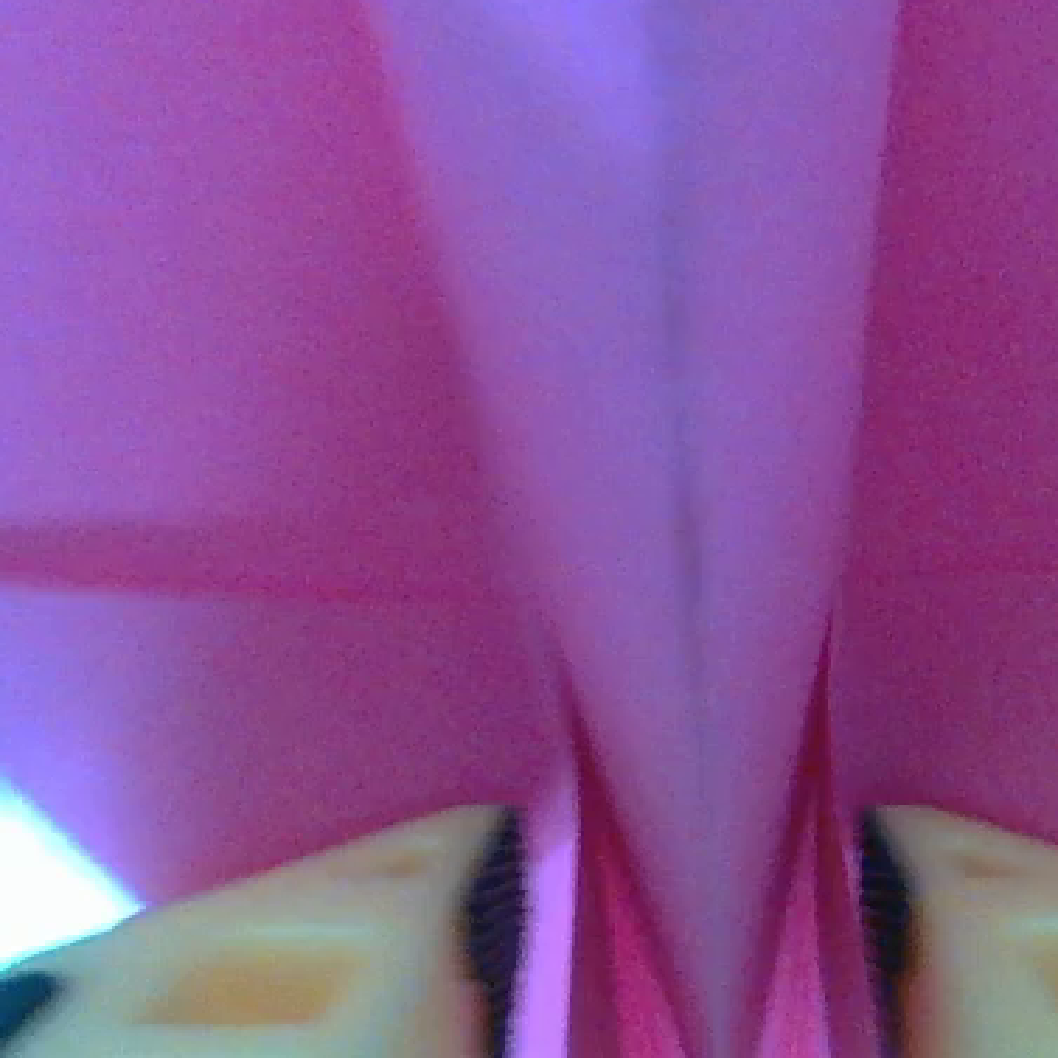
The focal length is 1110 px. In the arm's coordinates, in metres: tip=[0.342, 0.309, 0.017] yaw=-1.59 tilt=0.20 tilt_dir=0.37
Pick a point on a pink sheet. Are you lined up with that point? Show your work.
Pink sheet: at (756, 296)
Going straight down, the gripper lands at: (692, 858)
Gap right in the image ≈ 0.005 m
Gap up in the image ≈ 0.047 m
Image right, in the arm's axes = (cos(yaw), sin(yaw)) = (cos(-1.59), sin(-1.59)) = (-0.019, -1.000)
Image up, in the arm's axes = (-sin(yaw), cos(yaw)) = (1.000, -0.019)
Move = gap right × image right + gap up × image up = 0.005 × (-0.019, -1.000) + 0.047 × (1.000, -0.019) = (0.047, -0.006) m
New position = tip + move = (0.342, 0.309) + (0.047, -0.006) = (0.389, 0.303) m
Length of the move = √(0.047² + (-0.006)²) = 0.047 m
Lined up (within 0.02 m)? 0.047 ≥ 0.02, so no
